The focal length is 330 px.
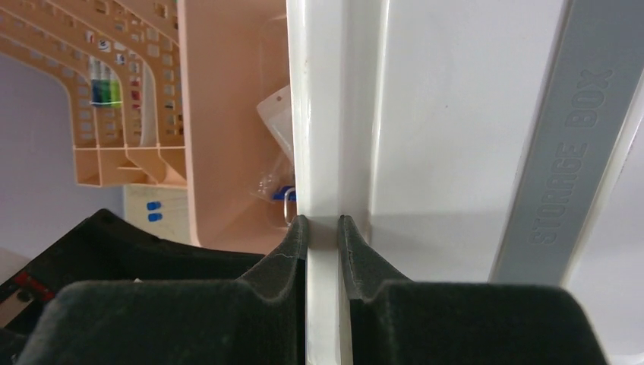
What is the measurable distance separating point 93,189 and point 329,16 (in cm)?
72.9

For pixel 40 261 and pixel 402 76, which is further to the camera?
pixel 40 261

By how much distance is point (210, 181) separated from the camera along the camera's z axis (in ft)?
1.152

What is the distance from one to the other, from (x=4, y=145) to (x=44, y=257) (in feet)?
1.786

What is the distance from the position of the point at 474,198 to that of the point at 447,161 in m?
0.025

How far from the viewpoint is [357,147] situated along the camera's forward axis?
0.146m

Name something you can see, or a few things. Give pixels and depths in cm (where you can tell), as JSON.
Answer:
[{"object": "lid", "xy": [447, 113], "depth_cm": 14.7}, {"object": "blue-capped tube", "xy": [281, 192], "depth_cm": 41.7}, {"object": "clear bag", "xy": [276, 125]}]

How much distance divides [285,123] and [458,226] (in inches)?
10.53

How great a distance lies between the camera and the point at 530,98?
5.68 inches

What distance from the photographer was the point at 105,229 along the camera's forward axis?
8.15 inches

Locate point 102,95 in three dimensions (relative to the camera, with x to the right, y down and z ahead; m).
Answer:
(-0.356, -0.145, 0.513)

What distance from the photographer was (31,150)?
0.574 m

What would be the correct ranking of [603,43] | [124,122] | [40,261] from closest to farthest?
[603,43] → [40,261] → [124,122]

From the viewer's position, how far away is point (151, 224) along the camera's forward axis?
0.625m

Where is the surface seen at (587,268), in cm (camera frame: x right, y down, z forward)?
(14.1, 4.3, 17.7)

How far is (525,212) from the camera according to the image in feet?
0.544

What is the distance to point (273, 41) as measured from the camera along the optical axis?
0.413 m

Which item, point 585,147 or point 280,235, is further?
point 280,235
